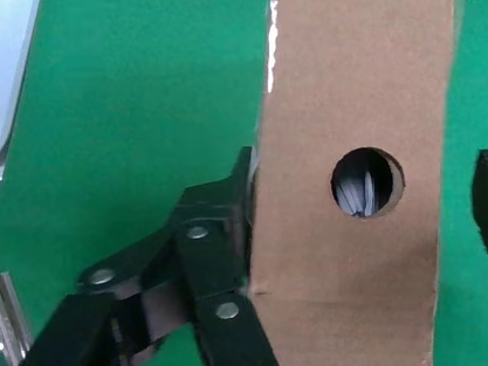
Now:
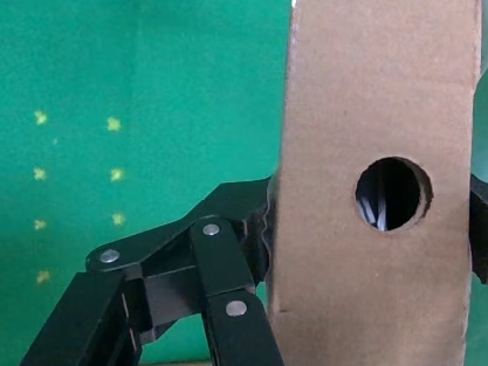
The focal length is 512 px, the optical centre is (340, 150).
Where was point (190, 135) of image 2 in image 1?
[468, 73]
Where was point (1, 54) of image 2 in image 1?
out of view
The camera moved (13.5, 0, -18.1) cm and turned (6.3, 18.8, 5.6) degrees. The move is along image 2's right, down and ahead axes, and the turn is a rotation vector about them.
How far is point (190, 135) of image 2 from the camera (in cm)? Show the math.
In image 1: (468, 73)
Lens distortion: small
Corrected for the turn = (468, 73) rotated by (-6.3, -18.8, -5.6) degrees = (292, 128)
Disparity in x = 292 − 190 = 102 px
Pixels from centre = 292 − 340 = -48 px
Depth = (focal length × move right − pixels from centre × move ahead) / disparity = (512 × 13.5 − (-48) × (-18.1)) / 102 = (6912 − 868.8) / 102 = 6043.2 / 102 = 59.2 cm
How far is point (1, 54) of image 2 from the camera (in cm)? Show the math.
In image 1: out of view, so can't triangulate
Depth ≈ 53.2 cm
